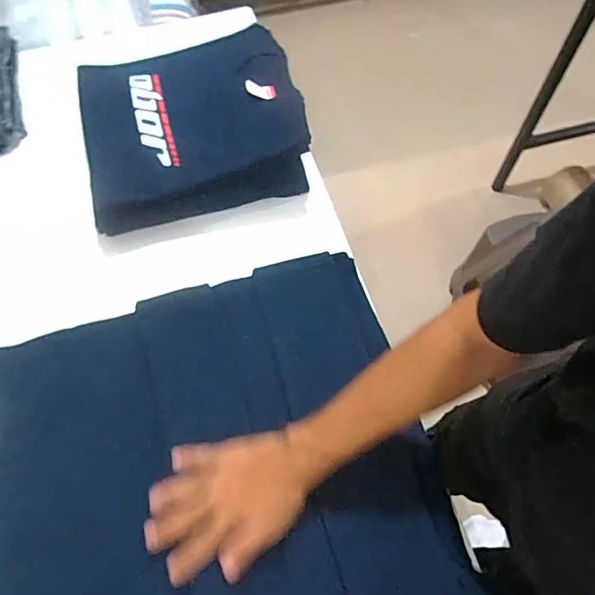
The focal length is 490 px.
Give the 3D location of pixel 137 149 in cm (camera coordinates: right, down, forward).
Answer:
(-23.7, -22.0, 71.9)

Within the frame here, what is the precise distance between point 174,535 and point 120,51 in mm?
924

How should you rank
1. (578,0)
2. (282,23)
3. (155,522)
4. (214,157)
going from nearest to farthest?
(155,522) → (214,157) → (578,0) → (282,23)

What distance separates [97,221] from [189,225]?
13.9 centimetres

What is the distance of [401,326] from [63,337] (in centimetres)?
145.5

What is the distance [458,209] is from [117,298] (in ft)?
4.744

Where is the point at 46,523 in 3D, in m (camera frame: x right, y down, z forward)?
(-0.295, 0.264, 0.573)

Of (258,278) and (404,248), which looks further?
(404,248)

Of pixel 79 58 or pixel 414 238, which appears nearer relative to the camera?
pixel 79 58

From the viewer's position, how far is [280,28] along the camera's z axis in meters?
2.400

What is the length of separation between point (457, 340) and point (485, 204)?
1.584 meters

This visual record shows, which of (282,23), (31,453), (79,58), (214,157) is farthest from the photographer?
(282,23)

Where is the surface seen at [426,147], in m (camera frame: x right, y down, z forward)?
(0.512, -0.595, 1.940)

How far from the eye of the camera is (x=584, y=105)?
5.194 feet

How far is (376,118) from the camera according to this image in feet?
5.971

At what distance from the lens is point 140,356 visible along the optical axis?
0.647m

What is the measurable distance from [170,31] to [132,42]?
0.080 m

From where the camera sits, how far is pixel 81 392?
0.634 m

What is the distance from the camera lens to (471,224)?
1.860 meters

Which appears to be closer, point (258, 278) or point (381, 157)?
point (258, 278)

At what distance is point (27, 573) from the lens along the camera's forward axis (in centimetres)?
54.5

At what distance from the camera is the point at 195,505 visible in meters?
0.542

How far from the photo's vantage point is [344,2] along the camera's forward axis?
2349 millimetres
